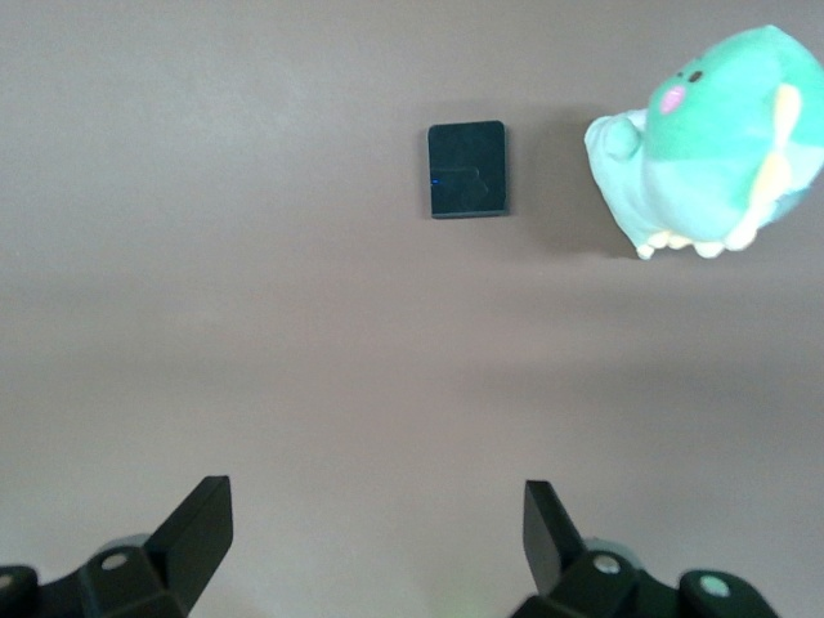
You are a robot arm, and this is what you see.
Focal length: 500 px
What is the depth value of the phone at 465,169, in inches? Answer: 18.3 in
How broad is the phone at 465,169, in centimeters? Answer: 7.3 cm
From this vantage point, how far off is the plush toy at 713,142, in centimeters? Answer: 29.7 cm
